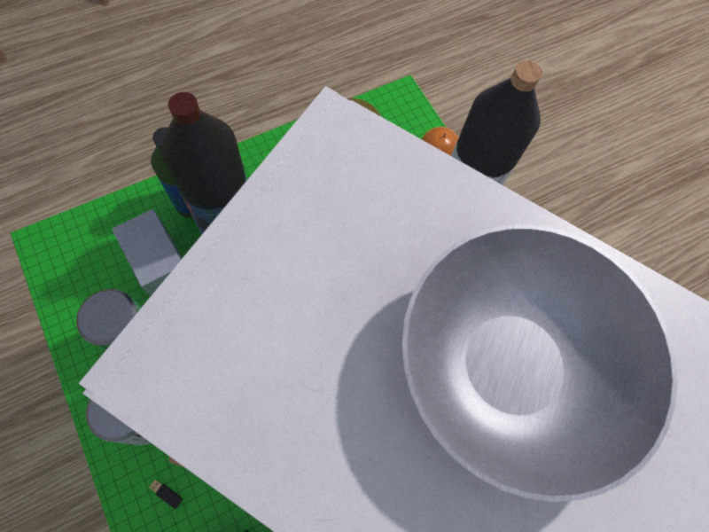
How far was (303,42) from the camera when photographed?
180.3 cm

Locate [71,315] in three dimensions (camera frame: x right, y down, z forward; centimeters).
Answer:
(-41.6, 7.2, 78.1)

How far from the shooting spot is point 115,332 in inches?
26.24

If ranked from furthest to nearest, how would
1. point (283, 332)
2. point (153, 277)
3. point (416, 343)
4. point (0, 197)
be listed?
1. point (0, 197)
2. point (153, 277)
3. point (283, 332)
4. point (416, 343)

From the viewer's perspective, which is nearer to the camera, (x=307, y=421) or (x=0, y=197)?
(x=307, y=421)

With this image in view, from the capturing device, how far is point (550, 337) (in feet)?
1.245

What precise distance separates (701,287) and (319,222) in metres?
1.564

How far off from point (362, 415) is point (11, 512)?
1.308 m

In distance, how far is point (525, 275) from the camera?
15.02 inches

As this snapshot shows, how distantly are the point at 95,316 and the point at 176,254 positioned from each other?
0.134 metres

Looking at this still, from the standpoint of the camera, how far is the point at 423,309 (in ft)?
1.160

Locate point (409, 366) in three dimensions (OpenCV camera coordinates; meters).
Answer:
(0.033, 0.060, 0.320)

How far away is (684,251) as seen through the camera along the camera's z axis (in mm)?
1603

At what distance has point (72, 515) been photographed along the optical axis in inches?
49.71

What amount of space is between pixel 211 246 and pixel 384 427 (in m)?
0.179

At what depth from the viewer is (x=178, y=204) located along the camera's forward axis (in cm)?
80.5

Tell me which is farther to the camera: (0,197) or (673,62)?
(673,62)
